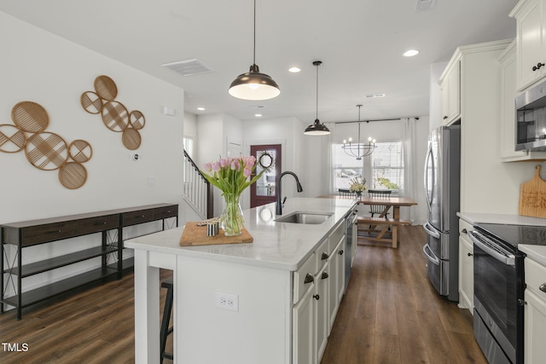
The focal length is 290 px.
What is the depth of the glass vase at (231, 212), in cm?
172.8
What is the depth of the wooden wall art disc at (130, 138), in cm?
407.0
